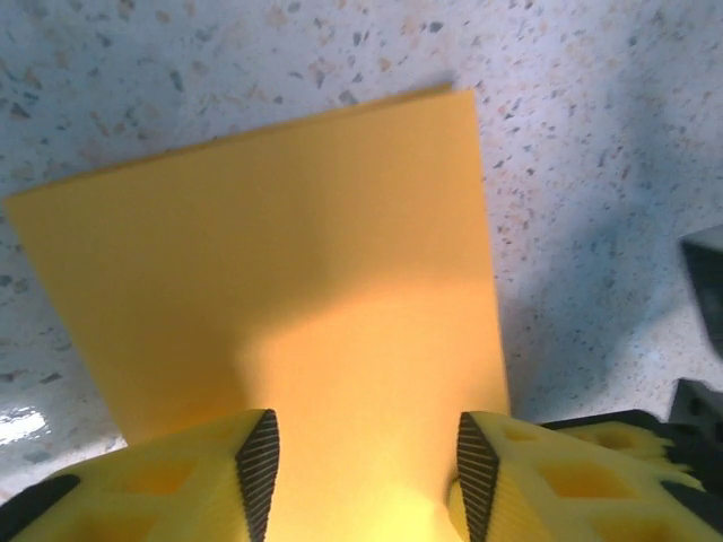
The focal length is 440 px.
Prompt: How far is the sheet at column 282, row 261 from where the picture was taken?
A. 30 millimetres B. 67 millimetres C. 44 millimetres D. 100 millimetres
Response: D

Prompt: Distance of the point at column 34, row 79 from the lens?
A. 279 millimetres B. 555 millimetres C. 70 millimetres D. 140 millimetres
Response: C

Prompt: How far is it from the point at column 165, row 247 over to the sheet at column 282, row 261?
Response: 25 millimetres

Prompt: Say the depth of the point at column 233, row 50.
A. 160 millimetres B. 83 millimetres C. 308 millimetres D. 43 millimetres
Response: B

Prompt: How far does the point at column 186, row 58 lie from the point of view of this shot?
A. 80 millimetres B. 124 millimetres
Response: A

